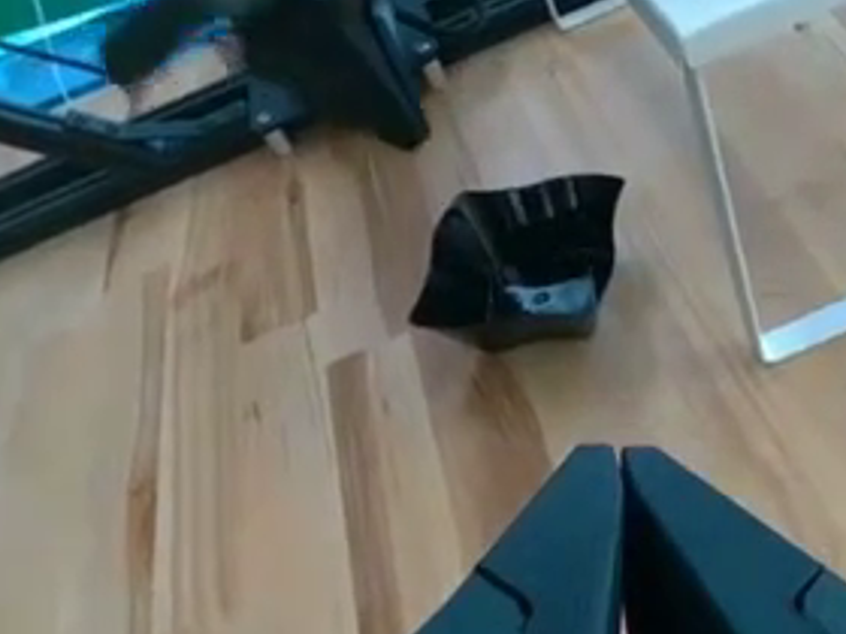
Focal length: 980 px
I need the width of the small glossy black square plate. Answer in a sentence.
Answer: The breadth of the small glossy black square plate is about 8.2 centimetres.
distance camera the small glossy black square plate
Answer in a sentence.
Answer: In this image, the depth of the small glossy black square plate is roughly 44.3 centimetres.
